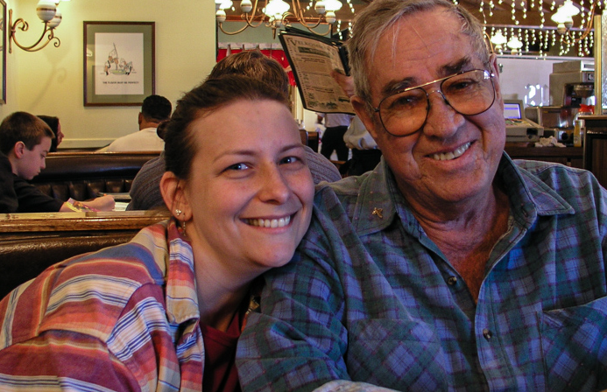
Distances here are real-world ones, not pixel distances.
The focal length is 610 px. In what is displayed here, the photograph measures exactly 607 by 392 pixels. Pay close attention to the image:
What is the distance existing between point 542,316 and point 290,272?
461 mm

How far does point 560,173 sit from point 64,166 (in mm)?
3474

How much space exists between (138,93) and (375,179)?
6.26 metres

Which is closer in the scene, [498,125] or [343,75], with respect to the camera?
[498,125]

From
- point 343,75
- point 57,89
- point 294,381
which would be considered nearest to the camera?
point 294,381

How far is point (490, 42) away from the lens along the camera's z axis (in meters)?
1.26

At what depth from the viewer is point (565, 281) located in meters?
1.11

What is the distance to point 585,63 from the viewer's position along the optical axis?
32.7ft

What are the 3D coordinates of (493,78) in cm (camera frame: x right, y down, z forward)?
(37, -23, 118)

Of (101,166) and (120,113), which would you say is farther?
(120,113)

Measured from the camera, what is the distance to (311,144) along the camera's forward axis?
894cm

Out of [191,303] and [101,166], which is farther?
[101,166]

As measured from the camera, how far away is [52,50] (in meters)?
6.97

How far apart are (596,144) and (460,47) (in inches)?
156

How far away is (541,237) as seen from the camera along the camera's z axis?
1.15 metres

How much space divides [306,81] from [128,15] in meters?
5.69

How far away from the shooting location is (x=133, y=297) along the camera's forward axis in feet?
3.20

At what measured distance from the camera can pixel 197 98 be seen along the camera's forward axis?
1.16m

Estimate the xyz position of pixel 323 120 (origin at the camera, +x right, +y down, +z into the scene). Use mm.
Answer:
(322, -1196, 9641)

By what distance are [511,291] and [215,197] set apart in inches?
22.3

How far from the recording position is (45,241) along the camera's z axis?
1.27m

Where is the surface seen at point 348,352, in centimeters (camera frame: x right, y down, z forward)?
(8, 28, 108)

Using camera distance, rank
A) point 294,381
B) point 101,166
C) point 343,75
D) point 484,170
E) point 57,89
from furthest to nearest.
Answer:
point 57,89
point 101,166
point 343,75
point 484,170
point 294,381
